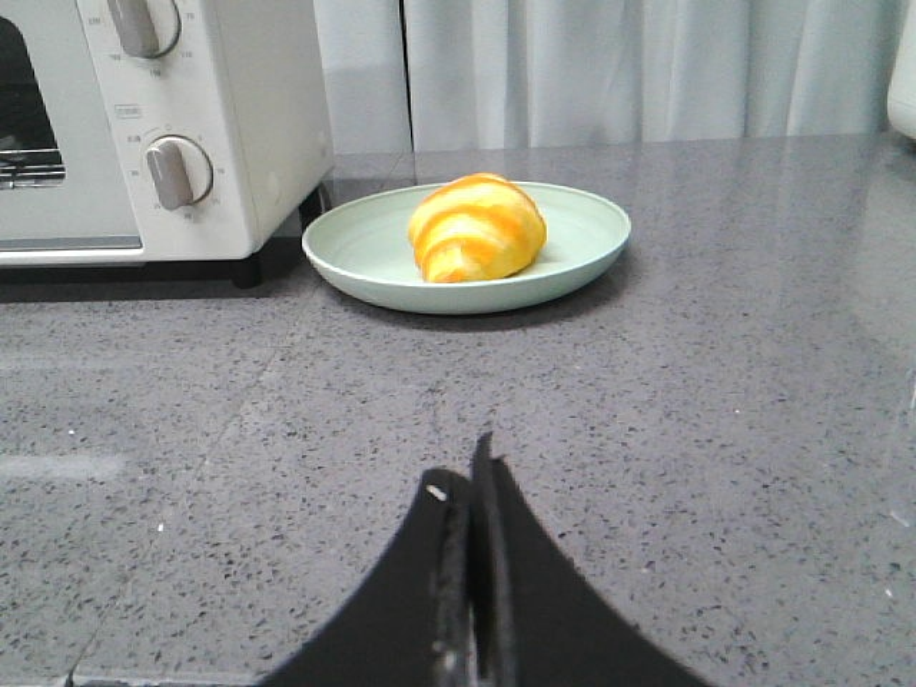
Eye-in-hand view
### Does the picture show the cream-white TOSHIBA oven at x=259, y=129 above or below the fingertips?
The cream-white TOSHIBA oven at x=259, y=129 appears above the fingertips in the picture.

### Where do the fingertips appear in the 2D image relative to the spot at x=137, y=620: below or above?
The fingertips appear above the spot at x=137, y=620 in the 2D image.

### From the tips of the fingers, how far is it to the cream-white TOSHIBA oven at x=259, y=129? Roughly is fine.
The gap is 34 cm.

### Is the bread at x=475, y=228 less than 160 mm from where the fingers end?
nope

